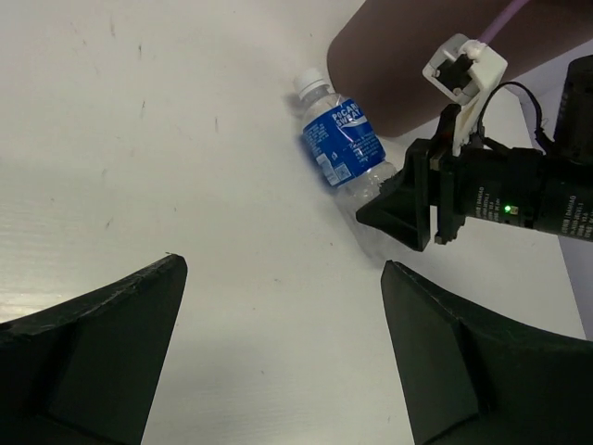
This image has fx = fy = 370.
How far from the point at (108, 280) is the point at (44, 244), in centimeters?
Just about 4.5 centimeters.

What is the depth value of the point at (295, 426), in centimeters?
The point at (295, 426) sits about 29.4 centimeters away.

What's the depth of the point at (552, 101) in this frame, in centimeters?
About 80.9 centimeters.

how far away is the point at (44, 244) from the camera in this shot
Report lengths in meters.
Depth: 0.232 meters.

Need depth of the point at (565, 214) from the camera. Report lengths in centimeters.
I'd say 24.5 centimeters.

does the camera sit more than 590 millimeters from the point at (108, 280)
No

